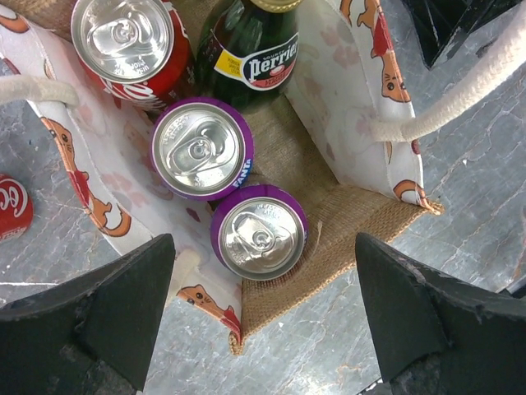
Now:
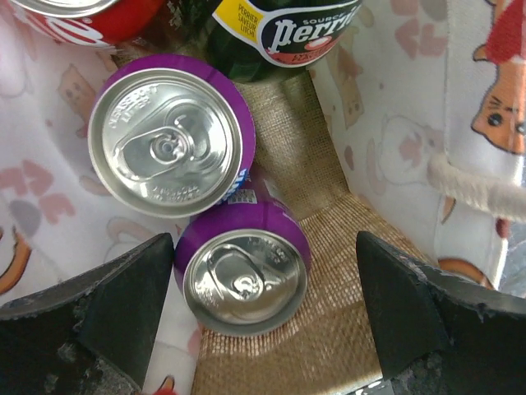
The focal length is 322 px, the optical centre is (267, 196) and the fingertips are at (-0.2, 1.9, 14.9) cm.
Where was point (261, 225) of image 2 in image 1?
[264, 194]
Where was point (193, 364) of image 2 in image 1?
[240, 305]
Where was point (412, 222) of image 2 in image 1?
[374, 174]
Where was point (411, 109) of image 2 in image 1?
[355, 100]
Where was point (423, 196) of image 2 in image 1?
[375, 152]
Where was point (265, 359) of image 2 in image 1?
[287, 287]
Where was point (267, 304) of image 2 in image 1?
[281, 254]
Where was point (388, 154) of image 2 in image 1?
[351, 135]
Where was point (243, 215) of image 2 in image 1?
[252, 191]
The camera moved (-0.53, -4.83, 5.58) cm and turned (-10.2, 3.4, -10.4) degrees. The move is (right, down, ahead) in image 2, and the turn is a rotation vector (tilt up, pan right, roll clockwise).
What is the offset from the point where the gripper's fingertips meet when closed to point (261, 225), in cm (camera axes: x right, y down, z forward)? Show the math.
Same point in image 1: (264, 194)
Lens distortion: small
Corrected for the turn = (264, 194) rotated by (10.2, -3.4, 10.4) degrees = (250, 134)
Shift in y = 134 - 225 = -91 px
Pixels from centre = 134 - 196 = -62 px
Depth = (focal length × move down - pixels from centre × move ahead) / shift = (322 × (-4.83) - (-62) × 5.58) / (-91) = (-1555.26 - (-345.96)) / (-91) = -1209.3 / (-91) = 13.3 cm
Right of the camera = (x - centre x) × depth / focal length = (261 - 267) × 13.3 / 322 = -0.2 cm
Down from the camera = (y - centre y) × depth / focal length = (225 - 196) × 13.3 / 322 = 1.2 cm
From the fingertips = (right, down, depth) - fingertips = (-0.2, 1.2, 13.3) - (-0.2, 1.9, 14.9) = (0.0, -0.7, -1.6) cm
Is that point where the fingertips would close? maybe
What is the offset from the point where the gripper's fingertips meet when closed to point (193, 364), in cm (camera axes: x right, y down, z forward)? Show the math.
Same point in image 1: (240, 305)
Lens distortion: small
Corrected for the turn = (240, 305) rotated by (10.2, -3.4, 10.4) degrees = (209, 237)
Shift in y = 237 - 364 = -127 px
Pixels from centre = 237 - 196 = 41 px
Depth = (focal length × move down - pixels from centre × move ahead) / shift = (322 × (-4.83) - 41 × 5.58) / (-127) = (-1555.26 - 228.78) / (-127) = -1784.04 / (-127) = 14.0 cm
Right of the camera = (x - centre x) × depth / focal length = (193 - 267) × 14.0 / 322 = -3.2 cm
Down from the camera = (y - centre y) × depth / focal length = (364 - 196) × 14.0 / 322 = 7.3 cm
From the fingertips = (right, down, depth) - fingertips = (-3.2, 7.3, 14.0) - (-0.2, 1.9, 14.9) = (-3.0, 5.4, -0.9) cm
Is that point where the fingertips would close? no
